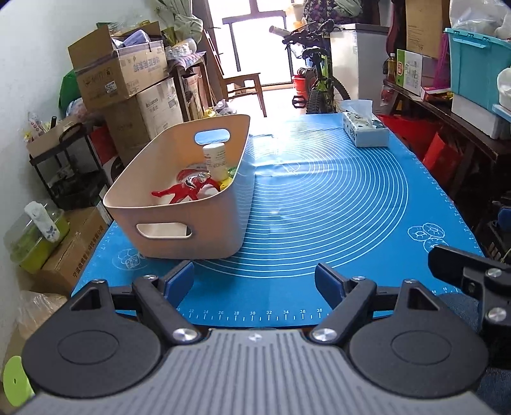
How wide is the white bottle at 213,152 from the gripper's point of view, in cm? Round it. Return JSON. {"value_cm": 3}
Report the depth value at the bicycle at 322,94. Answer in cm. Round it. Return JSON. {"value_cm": 89}
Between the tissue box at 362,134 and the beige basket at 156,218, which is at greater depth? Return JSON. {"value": "tissue box"}
